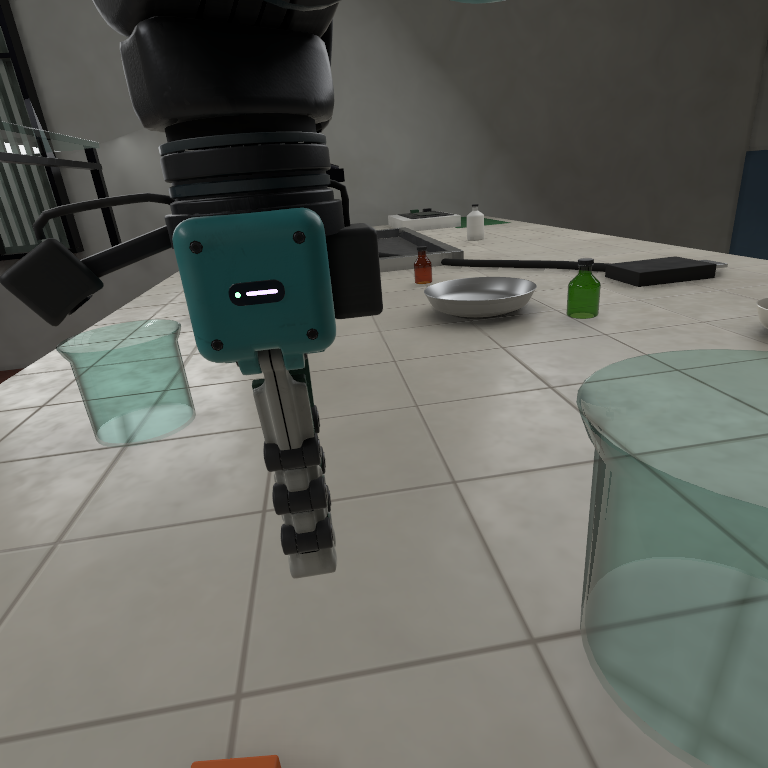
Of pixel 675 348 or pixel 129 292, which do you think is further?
pixel 129 292

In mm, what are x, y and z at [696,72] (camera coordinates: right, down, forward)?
(2624, -2616, 4183)

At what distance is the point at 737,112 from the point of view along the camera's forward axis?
4.348 meters

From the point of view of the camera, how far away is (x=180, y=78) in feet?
0.511

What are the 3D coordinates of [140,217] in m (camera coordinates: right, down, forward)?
(-1.955, -1.337, 4.000)

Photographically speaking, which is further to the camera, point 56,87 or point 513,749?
point 56,87

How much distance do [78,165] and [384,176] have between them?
2.209 m

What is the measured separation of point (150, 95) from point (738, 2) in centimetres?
571.4

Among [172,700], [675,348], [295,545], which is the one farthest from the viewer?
[675,348]

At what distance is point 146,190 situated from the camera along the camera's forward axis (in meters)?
3.936

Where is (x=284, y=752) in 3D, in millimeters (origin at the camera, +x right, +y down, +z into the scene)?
(-63, 234, 317)

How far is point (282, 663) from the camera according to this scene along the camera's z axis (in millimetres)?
376

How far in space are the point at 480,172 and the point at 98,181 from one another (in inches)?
117.06

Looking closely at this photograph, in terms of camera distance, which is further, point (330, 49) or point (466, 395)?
point (466, 395)

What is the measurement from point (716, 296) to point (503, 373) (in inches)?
28.57

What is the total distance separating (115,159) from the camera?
383.1 centimetres

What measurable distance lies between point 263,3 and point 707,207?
560.4cm

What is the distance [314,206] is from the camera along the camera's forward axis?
7.12 inches

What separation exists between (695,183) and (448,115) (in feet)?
7.821

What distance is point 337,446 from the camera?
682mm

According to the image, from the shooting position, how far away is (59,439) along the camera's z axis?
0.779 meters

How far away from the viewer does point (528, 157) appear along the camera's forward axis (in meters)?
4.244

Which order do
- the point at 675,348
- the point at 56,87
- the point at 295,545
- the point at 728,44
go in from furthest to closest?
the point at 728,44 → the point at 56,87 → the point at 675,348 → the point at 295,545
